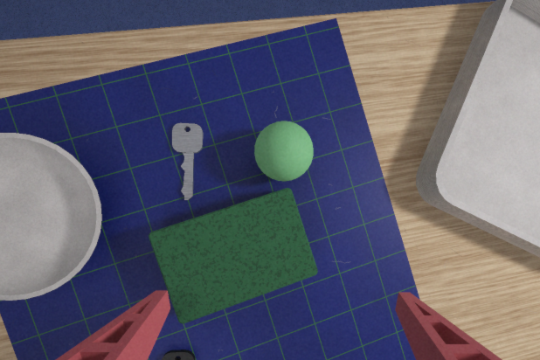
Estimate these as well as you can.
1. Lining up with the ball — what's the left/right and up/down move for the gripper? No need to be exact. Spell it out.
zero centimetres to the left; five centimetres up
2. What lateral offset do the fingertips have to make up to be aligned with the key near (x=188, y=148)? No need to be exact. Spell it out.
seven centimetres to the left
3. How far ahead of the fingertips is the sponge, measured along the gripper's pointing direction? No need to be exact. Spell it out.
seven centimetres
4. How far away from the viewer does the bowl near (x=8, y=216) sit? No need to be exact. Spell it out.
nineteen centimetres
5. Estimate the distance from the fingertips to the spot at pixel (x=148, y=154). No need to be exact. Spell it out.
fifteen centimetres
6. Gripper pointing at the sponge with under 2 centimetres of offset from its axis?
no
